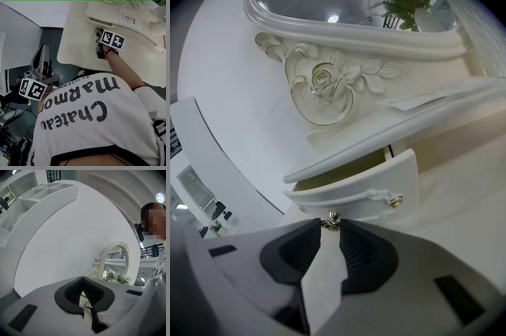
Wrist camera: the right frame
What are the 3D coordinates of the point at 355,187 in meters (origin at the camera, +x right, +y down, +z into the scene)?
(0.017, 0.019, 0.097)

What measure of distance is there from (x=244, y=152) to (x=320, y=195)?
56.5cm

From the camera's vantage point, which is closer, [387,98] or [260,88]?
[387,98]

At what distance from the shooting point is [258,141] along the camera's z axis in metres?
0.327

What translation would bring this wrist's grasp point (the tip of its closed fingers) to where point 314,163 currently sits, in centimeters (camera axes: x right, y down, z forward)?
(-0.8, -6.0, -0.3)

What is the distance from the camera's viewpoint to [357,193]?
99 mm

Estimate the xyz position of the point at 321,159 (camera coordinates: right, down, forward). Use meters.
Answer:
(-0.017, -0.008, 0.098)

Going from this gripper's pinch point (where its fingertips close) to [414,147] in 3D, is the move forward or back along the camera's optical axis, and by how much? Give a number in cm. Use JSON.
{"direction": "forward", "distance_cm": 5.9}

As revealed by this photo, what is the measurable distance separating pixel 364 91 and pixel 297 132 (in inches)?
8.18

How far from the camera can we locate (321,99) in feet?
0.545

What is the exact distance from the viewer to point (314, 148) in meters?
0.255

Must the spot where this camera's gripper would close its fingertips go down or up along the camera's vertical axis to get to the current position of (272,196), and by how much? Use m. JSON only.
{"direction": "down", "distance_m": 0.153}

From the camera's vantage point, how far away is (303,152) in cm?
31.1

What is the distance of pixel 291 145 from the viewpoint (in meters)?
0.303

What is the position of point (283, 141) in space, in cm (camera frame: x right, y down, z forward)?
(-18.5, -9.0, 30.2)

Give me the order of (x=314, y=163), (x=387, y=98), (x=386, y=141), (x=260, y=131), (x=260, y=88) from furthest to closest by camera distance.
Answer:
(x=260, y=131) → (x=260, y=88) → (x=387, y=98) → (x=314, y=163) → (x=386, y=141)

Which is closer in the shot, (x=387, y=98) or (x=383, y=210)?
(x=383, y=210)

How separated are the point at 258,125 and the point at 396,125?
0.412 m

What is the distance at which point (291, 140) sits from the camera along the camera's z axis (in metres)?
0.291

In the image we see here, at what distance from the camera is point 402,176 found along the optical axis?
0.086 meters

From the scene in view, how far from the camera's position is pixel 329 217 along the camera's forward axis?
109mm

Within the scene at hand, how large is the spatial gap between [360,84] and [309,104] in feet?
0.353

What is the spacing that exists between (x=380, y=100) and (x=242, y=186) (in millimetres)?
901

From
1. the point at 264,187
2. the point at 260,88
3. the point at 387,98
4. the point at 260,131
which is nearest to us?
the point at 387,98

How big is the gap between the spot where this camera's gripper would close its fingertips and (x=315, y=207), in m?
0.017

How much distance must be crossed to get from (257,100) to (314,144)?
0.250 m

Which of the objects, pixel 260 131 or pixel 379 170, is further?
pixel 260 131
